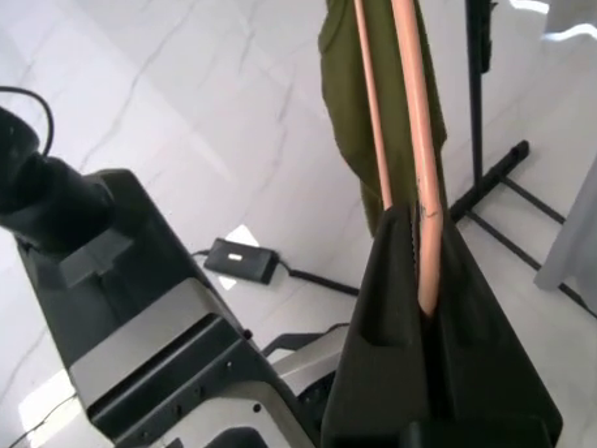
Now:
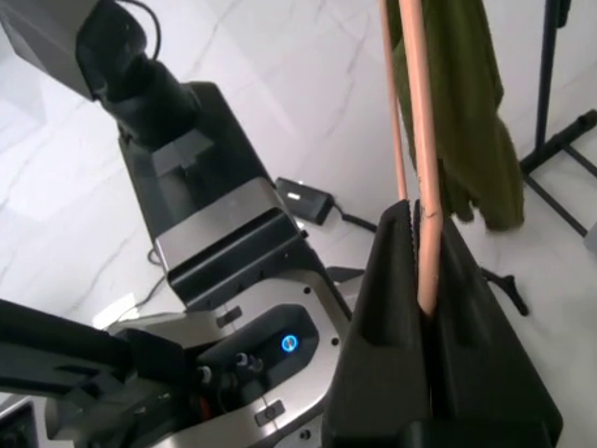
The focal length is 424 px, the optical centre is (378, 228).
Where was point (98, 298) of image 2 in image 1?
[17, 399]
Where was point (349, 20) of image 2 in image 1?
[276, 68]
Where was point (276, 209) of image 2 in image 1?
[213, 314]
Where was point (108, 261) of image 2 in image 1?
[28, 352]
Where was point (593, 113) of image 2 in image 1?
[524, 144]
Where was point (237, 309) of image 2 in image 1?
[177, 442]
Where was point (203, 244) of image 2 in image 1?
[131, 366]
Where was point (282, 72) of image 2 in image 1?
[210, 126]
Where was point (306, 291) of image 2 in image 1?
[256, 408]
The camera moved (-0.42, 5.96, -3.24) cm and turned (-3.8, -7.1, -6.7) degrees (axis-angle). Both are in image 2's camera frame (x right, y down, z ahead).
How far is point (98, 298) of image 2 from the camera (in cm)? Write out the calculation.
Match in image 1: (17, 399)
Lens distortion: too large to triangulate
Estimated depth ≈ 136.8 cm
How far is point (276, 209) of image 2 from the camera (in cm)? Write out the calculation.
Match in image 1: (213, 314)
Lens distortion: small
Corrected for the turn = (213, 314) rotated by (3.8, 7.1, 6.7) degrees = (265, 266)
Disparity in y = 266 - 209 = 57 px
Pixels from centre = 266 - 228 = 38 px
Depth = (focal length × move down - pixels from centre × move ahead) / disparity = (424 × 5.96 - 38 × (-3.24)) / 57 = (2527.04 - (-123.12)) / 57 = 2650.16 / 57 = 46.5 cm
